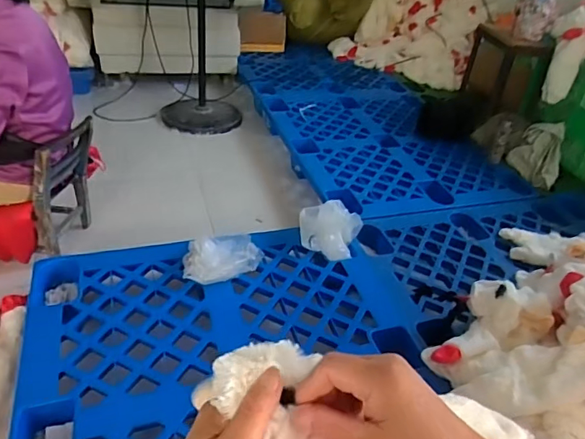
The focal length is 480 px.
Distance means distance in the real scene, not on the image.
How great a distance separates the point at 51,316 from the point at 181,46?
1.88 meters

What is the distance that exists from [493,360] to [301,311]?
1.790 ft

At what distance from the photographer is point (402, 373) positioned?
0.32 m

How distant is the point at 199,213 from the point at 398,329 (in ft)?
3.32

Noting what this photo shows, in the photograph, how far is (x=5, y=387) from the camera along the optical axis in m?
1.25

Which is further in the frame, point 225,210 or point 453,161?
point 453,161

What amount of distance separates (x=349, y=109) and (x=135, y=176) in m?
1.30

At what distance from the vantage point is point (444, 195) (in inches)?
82.27

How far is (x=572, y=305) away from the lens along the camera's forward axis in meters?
1.22

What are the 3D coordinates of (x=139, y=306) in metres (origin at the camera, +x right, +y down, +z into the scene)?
(-0.426, 0.246, 1.390)

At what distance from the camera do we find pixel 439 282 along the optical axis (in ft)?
5.32

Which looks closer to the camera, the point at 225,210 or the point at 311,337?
the point at 311,337

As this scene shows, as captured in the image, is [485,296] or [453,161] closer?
[485,296]

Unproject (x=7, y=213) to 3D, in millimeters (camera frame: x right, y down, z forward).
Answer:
(-875, -18, 1566)

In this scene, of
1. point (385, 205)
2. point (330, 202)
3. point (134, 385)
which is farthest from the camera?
point (385, 205)

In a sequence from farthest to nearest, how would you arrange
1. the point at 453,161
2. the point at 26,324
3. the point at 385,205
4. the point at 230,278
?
the point at 453,161 > the point at 385,205 > the point at 230,278 > the point at 26,324

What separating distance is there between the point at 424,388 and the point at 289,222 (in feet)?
5.97

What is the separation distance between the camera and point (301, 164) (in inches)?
87.79

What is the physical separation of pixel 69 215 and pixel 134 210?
0.29 metres

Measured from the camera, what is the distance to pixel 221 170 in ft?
7.53

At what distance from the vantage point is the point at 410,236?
5.943ft

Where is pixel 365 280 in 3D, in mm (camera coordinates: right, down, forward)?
(242, 199, 1561)

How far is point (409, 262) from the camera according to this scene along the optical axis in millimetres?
1685
